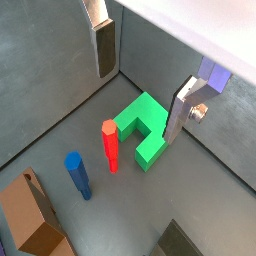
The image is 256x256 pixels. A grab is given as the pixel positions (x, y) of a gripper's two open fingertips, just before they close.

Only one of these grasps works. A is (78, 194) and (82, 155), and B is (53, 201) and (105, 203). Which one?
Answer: A

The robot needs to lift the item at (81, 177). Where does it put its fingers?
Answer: [[64, 184], [91, 163]]

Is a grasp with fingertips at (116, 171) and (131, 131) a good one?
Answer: No

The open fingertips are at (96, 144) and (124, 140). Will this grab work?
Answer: Yes

